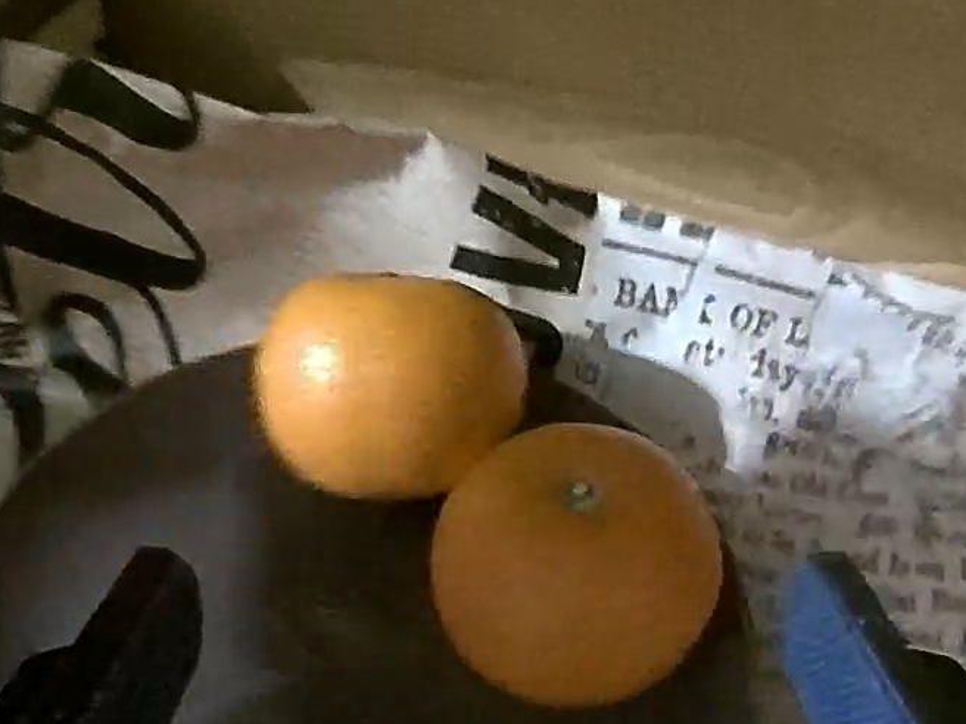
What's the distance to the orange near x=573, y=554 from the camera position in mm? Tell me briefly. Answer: 178 mm.
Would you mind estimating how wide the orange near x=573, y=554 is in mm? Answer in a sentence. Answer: I'd estimate 62 mm.
